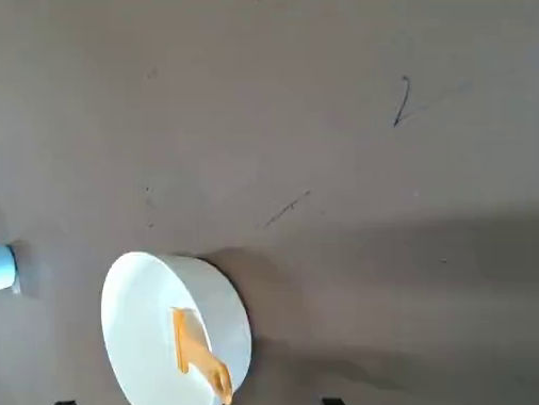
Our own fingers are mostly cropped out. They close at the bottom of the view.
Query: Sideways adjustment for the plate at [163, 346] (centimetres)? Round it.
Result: 4 centimeters left
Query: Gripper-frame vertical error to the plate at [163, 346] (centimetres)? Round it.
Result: 3 centimeters down
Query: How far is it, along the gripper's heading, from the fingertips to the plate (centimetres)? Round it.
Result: approximately 15 centimeters
